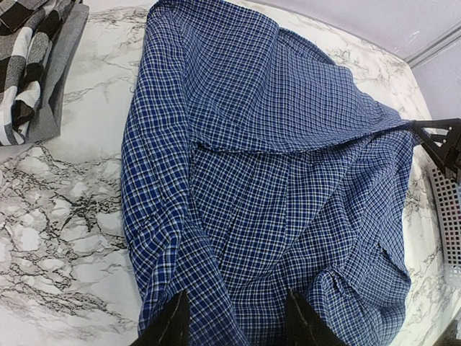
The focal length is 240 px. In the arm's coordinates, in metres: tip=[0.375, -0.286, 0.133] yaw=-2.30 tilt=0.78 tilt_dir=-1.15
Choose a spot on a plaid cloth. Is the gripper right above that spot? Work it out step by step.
Plaid cloth: pixel (266, 169)
Going straight down, the gripper lands at: (200, 281)
Gap right in the picture ≈ 0.079 m
Gap up in the picture ≈ 0.100 m
Picture right, in the arm's axes = (cos(yaw), sin(yaw)) = (cos(-2.30), sin(-2.30)) = (-0.666, -0.746)
Picture up, in the arm's axes = (-sin(yaw), cos(yaw)) = (0.746, -0.666)
Move = gap right · picture right + gap up · picture up = 0.079 · (-0.666, -0.746) + 0.100 · (0.746, -0.666) = (0.022, -0.126) m
New position = tip + move = (0.375, -0.286) + (0.022, -0.126) = (0.397, -0.412) m
Distance to move = √(0.022² + (-0.126)²) = 0.128 m
Lined up (within 0.02 m)? 0.128 ≥ 0.02, so no
